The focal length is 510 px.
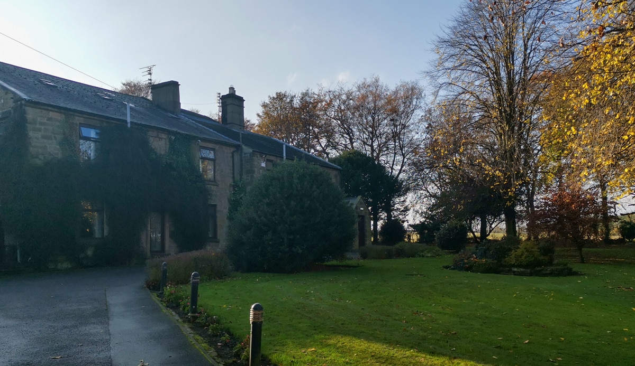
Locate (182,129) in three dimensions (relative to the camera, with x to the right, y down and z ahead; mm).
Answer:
(-7428, -2977, 28297)

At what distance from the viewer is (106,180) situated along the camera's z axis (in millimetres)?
22953

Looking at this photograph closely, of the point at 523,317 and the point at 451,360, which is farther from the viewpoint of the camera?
the point at 523,317

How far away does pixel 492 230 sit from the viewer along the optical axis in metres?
38.0

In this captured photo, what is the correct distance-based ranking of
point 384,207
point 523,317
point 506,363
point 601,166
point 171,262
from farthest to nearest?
1. point 384,207
2. point 171,262
3. point 601,166
4. point 523,317
5. point 506,363

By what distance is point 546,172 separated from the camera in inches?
894

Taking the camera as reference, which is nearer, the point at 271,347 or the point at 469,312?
the point at 271,347

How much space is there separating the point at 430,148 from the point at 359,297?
15975 millimetres

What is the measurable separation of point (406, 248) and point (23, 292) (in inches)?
872

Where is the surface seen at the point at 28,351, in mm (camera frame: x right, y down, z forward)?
(-4514, 2640, 8023)

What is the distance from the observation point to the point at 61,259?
21094 mm

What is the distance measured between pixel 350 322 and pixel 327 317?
0.69 m

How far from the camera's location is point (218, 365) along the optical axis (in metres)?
7.45

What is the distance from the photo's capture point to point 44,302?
12.8 m

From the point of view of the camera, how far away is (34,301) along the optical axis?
12789 millimetres

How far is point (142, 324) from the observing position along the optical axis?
33.1ft

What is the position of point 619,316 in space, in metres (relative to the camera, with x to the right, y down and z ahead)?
(6.21, 2.75, 10.55)

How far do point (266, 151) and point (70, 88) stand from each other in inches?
458

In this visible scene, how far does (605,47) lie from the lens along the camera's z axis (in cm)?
1080

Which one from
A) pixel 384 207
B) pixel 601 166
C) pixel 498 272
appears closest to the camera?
pixel 601 166

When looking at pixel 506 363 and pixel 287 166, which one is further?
pixel 287 166

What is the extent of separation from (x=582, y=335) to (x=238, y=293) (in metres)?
8.06

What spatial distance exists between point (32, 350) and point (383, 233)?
36.4m
